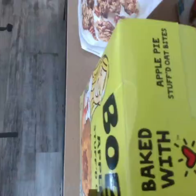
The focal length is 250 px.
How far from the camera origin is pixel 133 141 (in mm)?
119

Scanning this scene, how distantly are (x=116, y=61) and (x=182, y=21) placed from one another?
0.219 m

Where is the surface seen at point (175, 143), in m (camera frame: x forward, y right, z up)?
(0.120, 0.038, -0.022)

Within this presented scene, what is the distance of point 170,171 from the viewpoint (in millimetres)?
116

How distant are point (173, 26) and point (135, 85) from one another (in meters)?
0.043

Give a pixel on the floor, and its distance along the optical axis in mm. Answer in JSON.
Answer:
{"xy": [13, 98], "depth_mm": 1001}

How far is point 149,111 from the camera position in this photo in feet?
0.406

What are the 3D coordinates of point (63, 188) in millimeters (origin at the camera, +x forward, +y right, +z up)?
(251, -35, -93)

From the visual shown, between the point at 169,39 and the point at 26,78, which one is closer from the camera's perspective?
the point at 169,39

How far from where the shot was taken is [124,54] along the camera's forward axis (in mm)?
133

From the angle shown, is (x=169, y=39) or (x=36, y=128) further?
(x=36, y=128)

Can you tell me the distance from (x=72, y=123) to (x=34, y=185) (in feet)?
2.416

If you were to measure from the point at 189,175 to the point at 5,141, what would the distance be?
92.9 centimetres

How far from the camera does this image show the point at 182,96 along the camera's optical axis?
12.8 cm

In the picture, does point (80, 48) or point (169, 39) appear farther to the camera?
point (80, 48)

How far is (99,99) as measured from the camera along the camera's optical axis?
171mm

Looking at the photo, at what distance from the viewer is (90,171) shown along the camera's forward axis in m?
0.187

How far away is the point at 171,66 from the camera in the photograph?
0.435 ft
